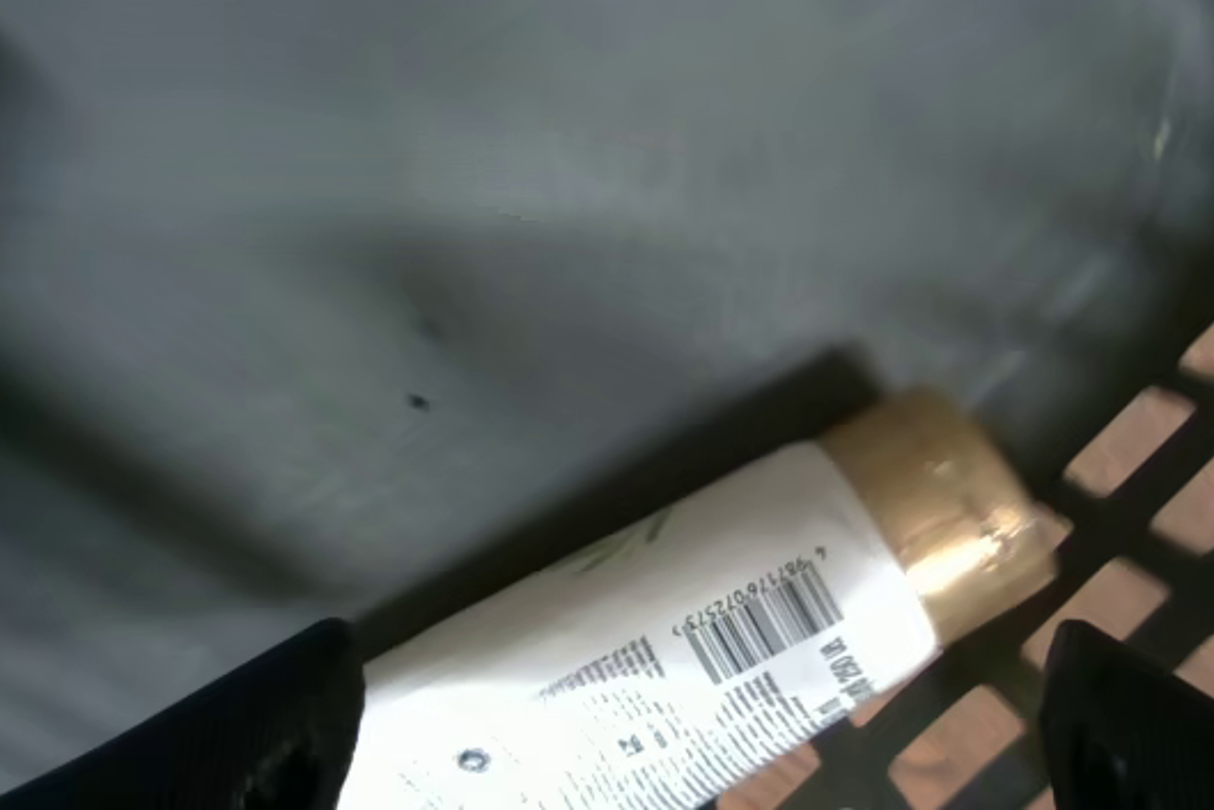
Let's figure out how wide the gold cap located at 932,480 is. 0.026 metres
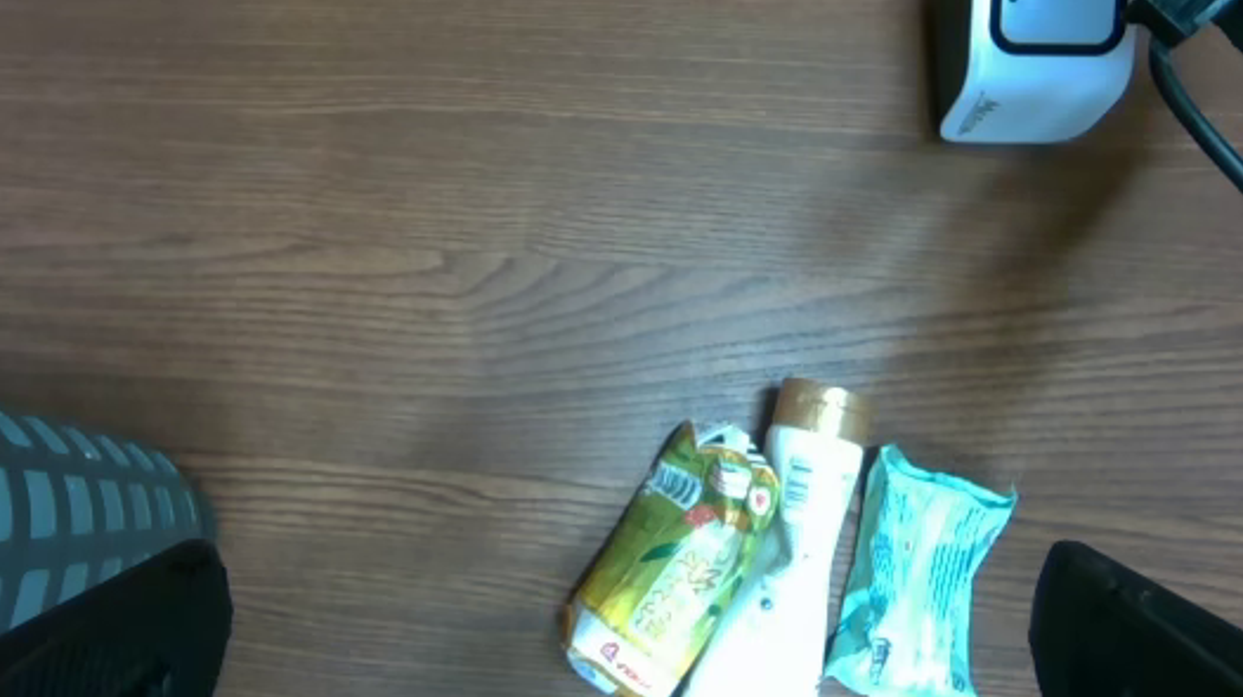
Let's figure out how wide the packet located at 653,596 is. 0.064 metres
